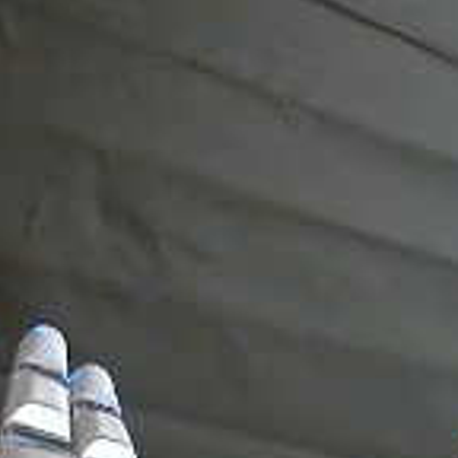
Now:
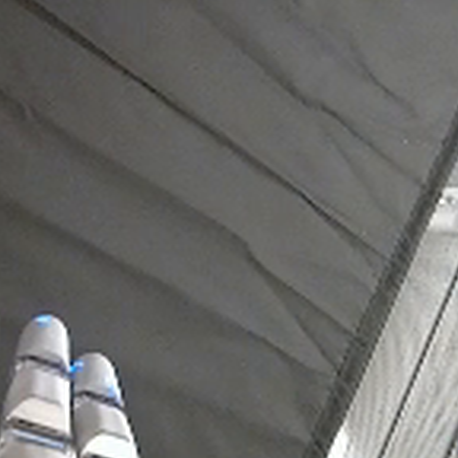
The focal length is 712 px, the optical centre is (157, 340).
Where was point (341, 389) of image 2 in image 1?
out of view
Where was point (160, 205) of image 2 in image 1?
[437, 172]
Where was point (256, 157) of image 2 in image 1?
out of view
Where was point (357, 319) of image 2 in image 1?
out of view
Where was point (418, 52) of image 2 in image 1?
out of view
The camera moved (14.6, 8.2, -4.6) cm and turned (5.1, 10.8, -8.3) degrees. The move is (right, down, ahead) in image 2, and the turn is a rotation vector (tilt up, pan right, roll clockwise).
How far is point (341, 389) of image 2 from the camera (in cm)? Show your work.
Same point in image 1: out of view, so can't triangulate
Estimated depth ≈ 88.9 cm
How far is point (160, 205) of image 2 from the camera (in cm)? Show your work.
Same point in image 1: (437, 172)
Lens distortion: small, but non-square pixels can throw off triangulation
Estimated depth ≈ 78.0 cm
